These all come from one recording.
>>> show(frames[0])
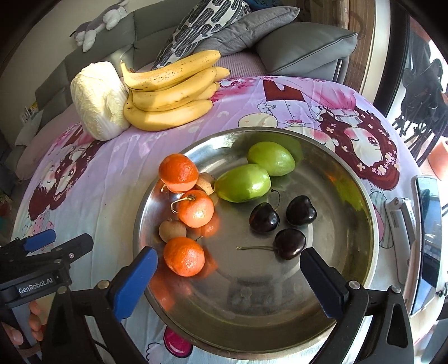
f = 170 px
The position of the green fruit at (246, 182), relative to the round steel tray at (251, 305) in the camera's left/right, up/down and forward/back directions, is 0.003 metres left, 0.109 metres up and 0.030 metres forward.
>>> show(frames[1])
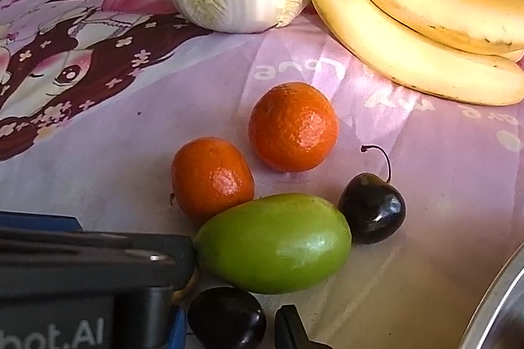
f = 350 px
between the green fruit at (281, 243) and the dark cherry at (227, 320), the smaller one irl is the dark cherry.
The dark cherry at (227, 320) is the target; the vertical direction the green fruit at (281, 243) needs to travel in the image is down.
